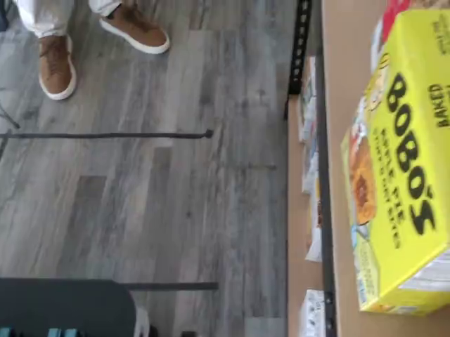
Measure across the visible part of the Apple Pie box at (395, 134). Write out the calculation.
Physical span ≈ 20.2 cm
Edges: (395, 22), (395, 312)
Apparent span = 312 − 22 = 290 px
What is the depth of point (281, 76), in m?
1.413
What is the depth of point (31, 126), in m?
1.380
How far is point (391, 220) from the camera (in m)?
0.261
